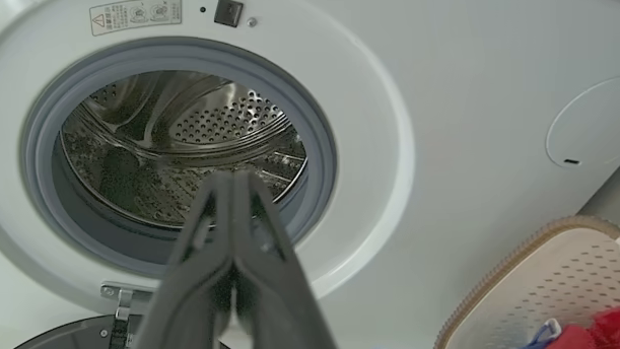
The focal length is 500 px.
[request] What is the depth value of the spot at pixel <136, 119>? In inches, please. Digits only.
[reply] 36
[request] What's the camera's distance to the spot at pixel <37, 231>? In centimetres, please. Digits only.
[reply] 56
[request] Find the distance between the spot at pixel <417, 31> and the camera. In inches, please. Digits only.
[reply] 18
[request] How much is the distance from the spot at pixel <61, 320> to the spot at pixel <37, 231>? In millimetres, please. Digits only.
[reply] 149
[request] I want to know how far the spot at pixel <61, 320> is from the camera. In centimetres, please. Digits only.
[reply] 64
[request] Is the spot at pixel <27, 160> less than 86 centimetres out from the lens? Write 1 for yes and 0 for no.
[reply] 1
